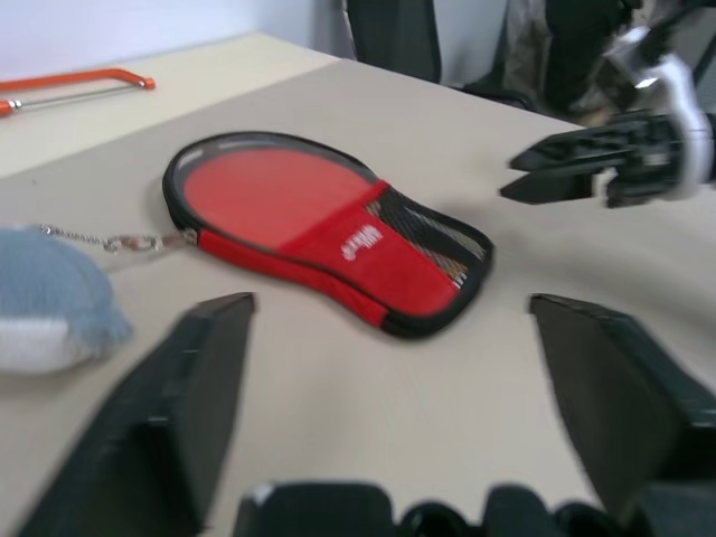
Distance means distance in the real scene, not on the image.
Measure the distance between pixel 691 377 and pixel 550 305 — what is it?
3.5 centimetres

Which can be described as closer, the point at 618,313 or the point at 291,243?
the point at 618,313

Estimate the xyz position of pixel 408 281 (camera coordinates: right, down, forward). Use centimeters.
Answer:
(3.5, 0.8, 30.2)

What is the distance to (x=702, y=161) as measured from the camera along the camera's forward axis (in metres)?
0.279

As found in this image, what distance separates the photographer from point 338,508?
53mm

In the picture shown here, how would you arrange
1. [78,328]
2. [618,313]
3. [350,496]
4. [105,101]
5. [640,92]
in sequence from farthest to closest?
[105,101] → [640,92] → [78,328] → [618,313] → [350,496]

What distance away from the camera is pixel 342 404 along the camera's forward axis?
238mm

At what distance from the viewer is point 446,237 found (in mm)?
346

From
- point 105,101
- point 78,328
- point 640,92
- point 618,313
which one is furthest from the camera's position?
point 105,101

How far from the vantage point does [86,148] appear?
1.396 feet

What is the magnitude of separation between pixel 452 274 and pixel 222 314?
24.6 centimetres

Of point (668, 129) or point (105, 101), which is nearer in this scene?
point (668, 129)

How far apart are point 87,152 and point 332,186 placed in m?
0.240

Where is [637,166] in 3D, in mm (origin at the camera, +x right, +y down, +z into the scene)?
(186, -70, 291)

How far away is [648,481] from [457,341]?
0.709 ft

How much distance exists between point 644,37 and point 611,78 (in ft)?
0.099

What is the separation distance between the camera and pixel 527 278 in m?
0.330

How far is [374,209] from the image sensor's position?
36.6cm

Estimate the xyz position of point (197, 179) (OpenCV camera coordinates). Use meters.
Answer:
(-0.137, -0.077, 0.374)

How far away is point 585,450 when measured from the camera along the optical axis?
0.081 metres

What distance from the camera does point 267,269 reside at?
1.005ft

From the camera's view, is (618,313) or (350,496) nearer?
(350,496)

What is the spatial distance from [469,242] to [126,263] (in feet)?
0.819
